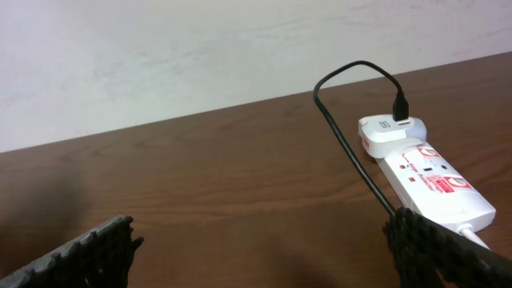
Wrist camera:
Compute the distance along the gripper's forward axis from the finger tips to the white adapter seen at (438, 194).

5.6 inches

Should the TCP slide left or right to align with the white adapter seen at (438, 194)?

right

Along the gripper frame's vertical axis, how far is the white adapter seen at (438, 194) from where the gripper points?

3.2 inches down

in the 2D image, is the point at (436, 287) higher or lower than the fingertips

lower

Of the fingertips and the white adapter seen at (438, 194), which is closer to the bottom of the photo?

the fingertips

